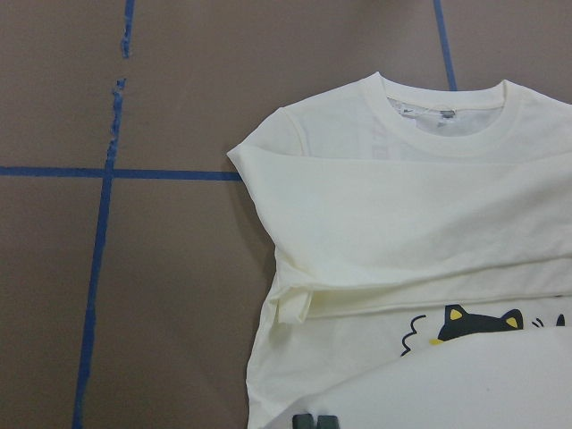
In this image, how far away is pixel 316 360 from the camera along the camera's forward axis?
1.289ft

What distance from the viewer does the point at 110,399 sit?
367mm

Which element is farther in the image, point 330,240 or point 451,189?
point 451,189

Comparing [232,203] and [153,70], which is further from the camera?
[153,70]

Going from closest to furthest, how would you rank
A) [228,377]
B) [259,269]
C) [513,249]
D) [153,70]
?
[228,377], [259,269], [513,249], [153,70]

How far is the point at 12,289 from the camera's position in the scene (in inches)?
15.28

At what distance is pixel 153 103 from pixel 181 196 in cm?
11.8

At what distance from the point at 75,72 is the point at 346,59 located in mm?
317

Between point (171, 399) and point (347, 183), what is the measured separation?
27.4cm

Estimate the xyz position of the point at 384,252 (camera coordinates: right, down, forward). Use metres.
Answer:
(0.103, 0.037, 0.436)

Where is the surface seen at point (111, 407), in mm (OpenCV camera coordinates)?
(-154, 168, 365)

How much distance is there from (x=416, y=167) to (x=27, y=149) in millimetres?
420

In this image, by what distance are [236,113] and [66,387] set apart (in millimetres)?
321

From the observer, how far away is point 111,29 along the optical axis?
0.492 metres

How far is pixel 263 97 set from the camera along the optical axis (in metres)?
0.485

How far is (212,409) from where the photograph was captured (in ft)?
1.219

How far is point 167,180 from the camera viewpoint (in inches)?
17.30

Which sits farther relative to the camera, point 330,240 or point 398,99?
point 398,99

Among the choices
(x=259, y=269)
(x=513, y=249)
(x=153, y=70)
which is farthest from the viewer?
(x=153, y=70)

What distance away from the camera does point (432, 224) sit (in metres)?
0.451

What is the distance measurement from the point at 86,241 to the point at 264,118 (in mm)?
231

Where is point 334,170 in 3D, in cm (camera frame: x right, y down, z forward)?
(5.3, -5.1, 45.5)

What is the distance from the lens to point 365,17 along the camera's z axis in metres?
0.538
